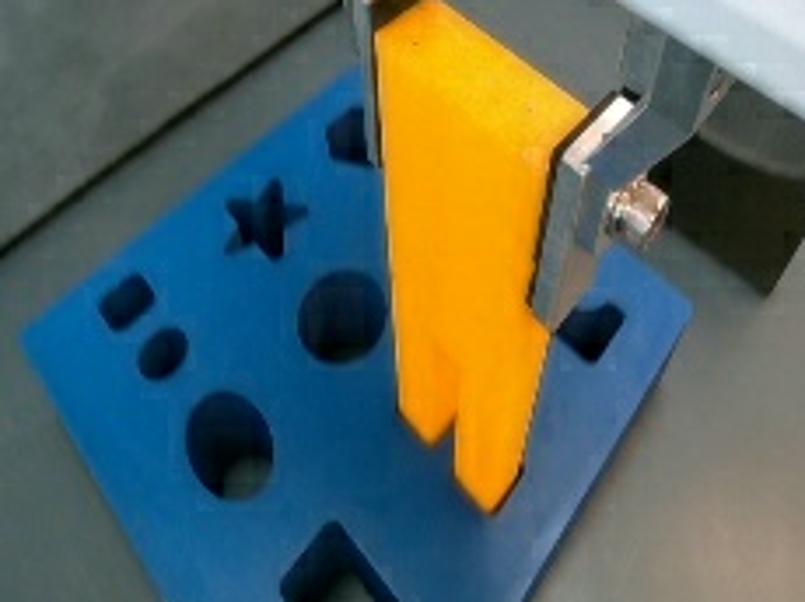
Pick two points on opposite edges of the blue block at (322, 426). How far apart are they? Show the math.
True size ≈ 23.0 cm
Edges: (94, 276), (541, 571)
Apparent size = √((541 - 94)² + (571 - 276)²) = 536 px
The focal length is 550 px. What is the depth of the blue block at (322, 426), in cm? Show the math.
Depth = focal length · true size / apparent size = 550 · 23.0 / 536 = 23.6 cm
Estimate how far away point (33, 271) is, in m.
0.33
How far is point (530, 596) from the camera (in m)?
0.22
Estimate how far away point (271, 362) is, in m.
0.24
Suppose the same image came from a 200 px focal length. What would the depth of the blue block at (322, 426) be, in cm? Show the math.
Depth = focal length · true size / apparent size = 200 · 23.0 / 536 = 8.6 cm
